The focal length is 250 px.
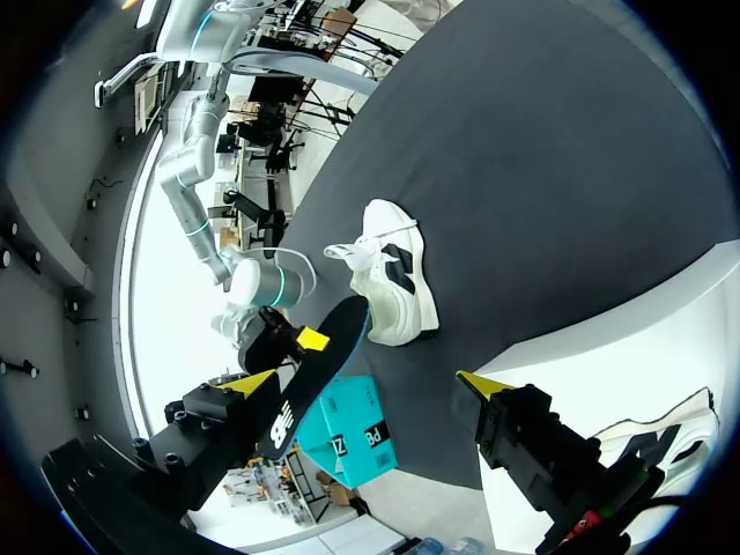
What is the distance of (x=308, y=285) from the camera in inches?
35.57

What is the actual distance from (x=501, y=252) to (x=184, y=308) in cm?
354.9

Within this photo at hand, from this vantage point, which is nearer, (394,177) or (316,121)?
(394,177)

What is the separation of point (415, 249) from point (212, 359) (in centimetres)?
322.8

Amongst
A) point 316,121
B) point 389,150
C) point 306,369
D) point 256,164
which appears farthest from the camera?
point 256,164

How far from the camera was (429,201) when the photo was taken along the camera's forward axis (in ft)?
1.385

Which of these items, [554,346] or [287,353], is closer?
[554,346]

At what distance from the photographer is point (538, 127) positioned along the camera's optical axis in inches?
9.23

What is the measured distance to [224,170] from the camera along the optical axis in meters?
3.591

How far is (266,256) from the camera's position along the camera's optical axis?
266.8cm

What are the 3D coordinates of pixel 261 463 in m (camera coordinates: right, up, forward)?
(-1.252, -2.123, 2.110)

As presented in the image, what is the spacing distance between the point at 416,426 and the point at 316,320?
52.5 cm

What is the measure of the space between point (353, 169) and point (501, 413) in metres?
0.662

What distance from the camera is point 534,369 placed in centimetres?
16.5

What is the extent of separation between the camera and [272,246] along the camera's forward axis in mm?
2498

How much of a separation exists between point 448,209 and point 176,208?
0.743 meters

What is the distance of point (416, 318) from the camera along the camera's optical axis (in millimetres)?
411

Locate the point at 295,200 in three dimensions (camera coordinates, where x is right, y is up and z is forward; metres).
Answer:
(-0.996, 1.144, 3.129)

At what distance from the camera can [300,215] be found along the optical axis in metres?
0.941

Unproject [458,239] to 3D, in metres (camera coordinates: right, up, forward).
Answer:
(0.150, 0.072, 0.381)

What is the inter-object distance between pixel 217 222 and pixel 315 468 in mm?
3953

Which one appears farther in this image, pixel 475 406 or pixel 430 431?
pixel 430 431

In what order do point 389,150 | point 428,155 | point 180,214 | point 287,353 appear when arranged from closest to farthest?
point 287,353 → point 428,155 → point 389,150 → point 180,214
